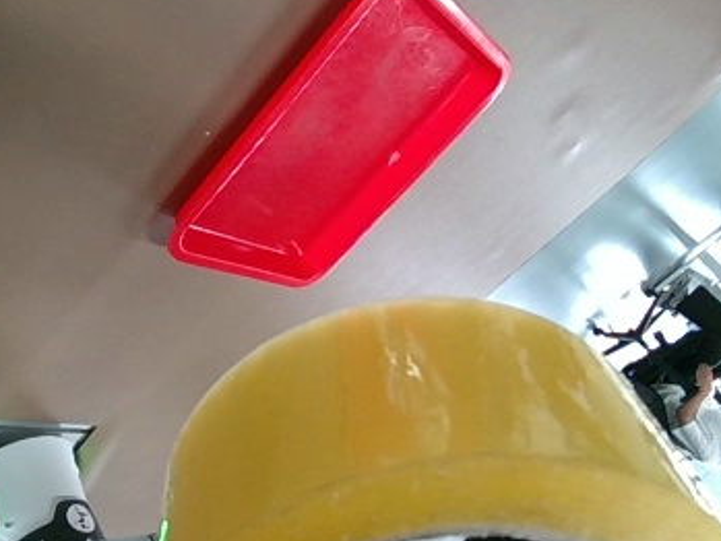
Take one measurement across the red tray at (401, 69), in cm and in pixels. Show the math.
Physical size: about 33.8 cm
Edge pixels: (212, 268), (459, 10)
Size in pixels = sqrt((459 - 212)^2 + (268 - 10)^2) = 357 px
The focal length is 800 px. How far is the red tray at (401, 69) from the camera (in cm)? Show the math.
Distance from the camera = focal length * physical size / size in pixels = 800 * 33.8 / 357 = 75.7 cm
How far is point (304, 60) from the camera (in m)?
0.69
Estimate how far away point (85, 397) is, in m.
0.97
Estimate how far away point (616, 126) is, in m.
1.14
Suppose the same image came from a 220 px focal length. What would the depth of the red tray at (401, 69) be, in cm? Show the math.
Distance from the camera = focal length * physical size / size in pixels = 220 * 33.8 / 357 = 20.8 cm
